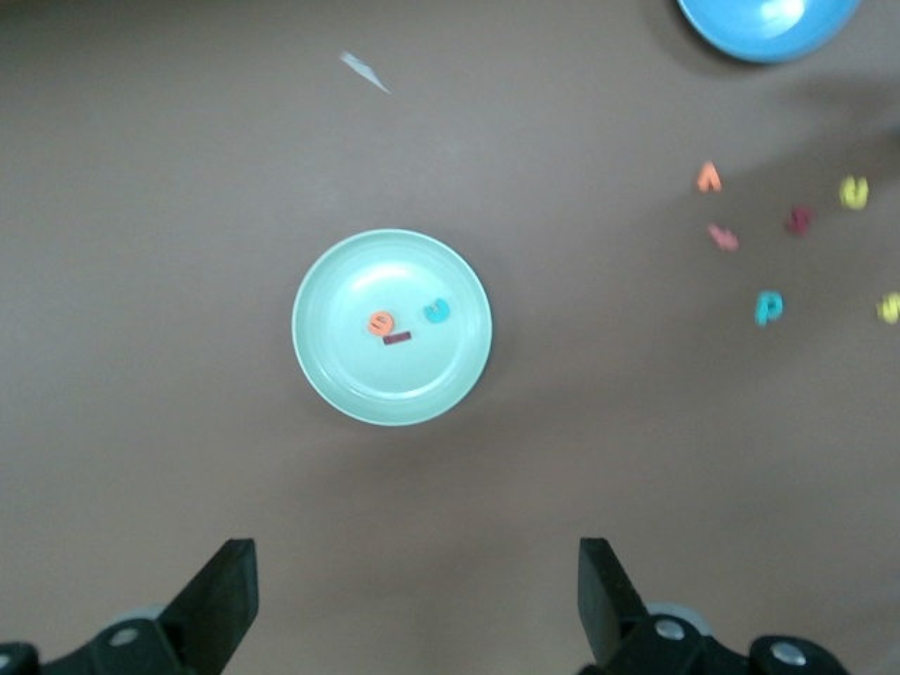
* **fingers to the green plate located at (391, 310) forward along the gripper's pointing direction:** 39.9 cm
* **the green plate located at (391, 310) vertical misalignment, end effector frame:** Up: 6.2 cm
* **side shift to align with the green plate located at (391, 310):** Left: 5.4 cm
